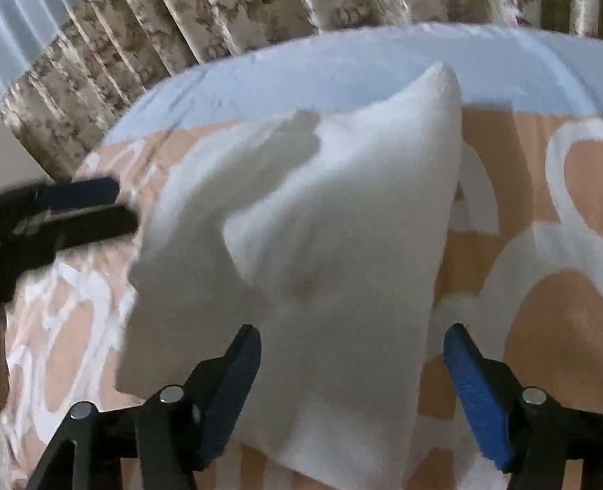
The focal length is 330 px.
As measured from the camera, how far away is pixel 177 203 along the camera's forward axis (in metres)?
0.19

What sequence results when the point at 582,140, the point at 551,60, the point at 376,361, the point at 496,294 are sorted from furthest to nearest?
the point at 551,60 > the point at 582,140 > the point at 496,294 > the point at 376,361

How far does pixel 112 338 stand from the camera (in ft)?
0.83

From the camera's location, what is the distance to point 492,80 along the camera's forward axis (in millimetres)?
270

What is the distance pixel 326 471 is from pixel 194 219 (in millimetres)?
145

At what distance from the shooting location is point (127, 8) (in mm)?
752

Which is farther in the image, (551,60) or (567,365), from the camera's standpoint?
(551,60)

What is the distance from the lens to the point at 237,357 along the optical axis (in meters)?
0.09

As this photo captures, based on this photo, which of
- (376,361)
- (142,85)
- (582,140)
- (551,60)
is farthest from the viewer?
(142,85)

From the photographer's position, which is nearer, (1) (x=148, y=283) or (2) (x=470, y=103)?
(1) (x=148, y=283)

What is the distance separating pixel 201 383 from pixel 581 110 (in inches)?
13.40

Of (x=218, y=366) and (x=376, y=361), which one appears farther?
(x=376, y=361)

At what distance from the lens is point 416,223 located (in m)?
0.14

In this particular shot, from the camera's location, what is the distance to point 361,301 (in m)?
0.13

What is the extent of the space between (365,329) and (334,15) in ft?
2.45

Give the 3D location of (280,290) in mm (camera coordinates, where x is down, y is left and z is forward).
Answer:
(21, 10, 151)

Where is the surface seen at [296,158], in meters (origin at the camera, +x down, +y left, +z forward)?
(-0.053, 0.004, 0.200)

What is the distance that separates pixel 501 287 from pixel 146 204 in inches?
14.26

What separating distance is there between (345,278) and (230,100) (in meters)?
0.40

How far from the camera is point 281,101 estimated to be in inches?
14.71

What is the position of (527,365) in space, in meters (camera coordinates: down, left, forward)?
(0.061, -0.110, 0.130)

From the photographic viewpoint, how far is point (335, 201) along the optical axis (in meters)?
0.15

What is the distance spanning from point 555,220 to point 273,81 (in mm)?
395
